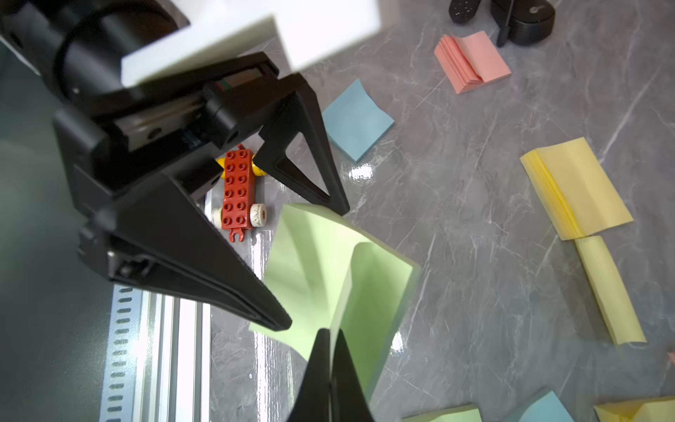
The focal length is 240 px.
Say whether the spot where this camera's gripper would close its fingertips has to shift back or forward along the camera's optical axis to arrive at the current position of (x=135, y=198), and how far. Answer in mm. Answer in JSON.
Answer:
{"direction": "back", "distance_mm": 24}

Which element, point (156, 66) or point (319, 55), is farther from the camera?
point (156, 66)

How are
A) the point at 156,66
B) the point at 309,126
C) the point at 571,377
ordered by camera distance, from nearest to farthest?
the point at 156,66, the point at 309,126, the point at 571,377

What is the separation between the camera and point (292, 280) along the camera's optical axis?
131 millimetres

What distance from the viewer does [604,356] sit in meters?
0.242

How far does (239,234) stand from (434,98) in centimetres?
31.8

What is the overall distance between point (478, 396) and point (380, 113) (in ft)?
1.059

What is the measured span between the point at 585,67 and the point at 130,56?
50.5 cm

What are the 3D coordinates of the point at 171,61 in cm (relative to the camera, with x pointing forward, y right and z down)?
(8.2, -5.5, -4.7)

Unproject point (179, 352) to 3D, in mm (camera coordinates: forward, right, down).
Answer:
(278, -178, 161)

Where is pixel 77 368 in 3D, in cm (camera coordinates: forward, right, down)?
(28.2, -30.2, 18.1)

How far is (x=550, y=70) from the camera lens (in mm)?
329

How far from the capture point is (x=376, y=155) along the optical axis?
1.047 feet

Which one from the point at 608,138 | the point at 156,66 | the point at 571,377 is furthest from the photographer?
the point at 608,138

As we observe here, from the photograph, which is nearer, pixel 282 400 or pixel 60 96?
pixel 60 96

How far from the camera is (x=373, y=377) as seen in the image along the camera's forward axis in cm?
10.8

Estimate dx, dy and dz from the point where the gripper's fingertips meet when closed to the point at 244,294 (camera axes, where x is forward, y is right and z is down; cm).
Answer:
(-0.1, -3.5, -1.8)

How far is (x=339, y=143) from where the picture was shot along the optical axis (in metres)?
0.318

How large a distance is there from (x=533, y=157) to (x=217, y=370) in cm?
43.7

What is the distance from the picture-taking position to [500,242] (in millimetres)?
278

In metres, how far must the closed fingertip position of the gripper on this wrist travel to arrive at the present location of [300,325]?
0.043

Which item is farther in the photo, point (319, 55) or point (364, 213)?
point (364, 213)

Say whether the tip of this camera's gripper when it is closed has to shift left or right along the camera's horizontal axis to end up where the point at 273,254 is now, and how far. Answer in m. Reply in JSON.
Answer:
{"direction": "left", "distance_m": 0.033}

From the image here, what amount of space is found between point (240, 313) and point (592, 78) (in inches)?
19.51

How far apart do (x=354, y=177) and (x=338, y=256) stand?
0.660 feet

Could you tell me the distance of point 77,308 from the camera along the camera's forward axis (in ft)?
0.985

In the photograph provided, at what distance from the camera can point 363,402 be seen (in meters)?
0.061
